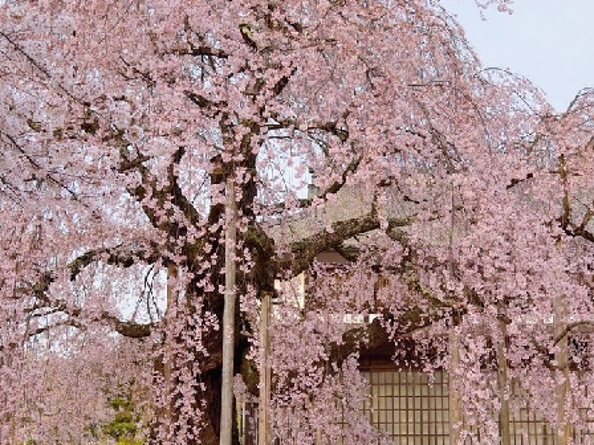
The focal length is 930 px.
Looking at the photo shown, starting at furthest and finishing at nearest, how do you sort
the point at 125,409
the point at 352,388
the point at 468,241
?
the point at 125,409
the point at 352,388
the point at 468,241

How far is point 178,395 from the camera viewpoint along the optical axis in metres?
11.4

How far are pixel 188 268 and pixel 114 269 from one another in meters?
0.90

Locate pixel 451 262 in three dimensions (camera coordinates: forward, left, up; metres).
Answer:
(9.81, -1.64, -0.43)

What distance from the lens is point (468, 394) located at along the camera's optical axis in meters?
9.68

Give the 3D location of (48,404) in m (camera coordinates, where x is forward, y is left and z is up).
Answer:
(10.78, 2.84, -2.09)

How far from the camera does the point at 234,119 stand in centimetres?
903

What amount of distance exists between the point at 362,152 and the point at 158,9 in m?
2.44

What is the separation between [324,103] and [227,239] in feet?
5.84

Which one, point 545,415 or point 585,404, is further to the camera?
point 545,415

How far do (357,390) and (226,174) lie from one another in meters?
5.65

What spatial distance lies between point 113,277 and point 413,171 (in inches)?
143

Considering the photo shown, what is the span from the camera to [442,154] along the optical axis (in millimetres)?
9343

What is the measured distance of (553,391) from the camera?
1160cm

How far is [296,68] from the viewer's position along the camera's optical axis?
30.5 feet

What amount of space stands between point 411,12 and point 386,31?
0.37 metres

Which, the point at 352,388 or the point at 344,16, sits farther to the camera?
the point at 352,388

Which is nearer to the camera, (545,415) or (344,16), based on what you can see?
(344,16)

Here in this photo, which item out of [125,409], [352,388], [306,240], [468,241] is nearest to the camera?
[468,241]

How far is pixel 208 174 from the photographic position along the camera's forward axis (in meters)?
9.23

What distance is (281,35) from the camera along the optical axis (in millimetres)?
9219

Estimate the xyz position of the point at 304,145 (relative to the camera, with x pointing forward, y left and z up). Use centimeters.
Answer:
(945, -8, 79)

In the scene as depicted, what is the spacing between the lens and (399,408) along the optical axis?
1941 centimetres
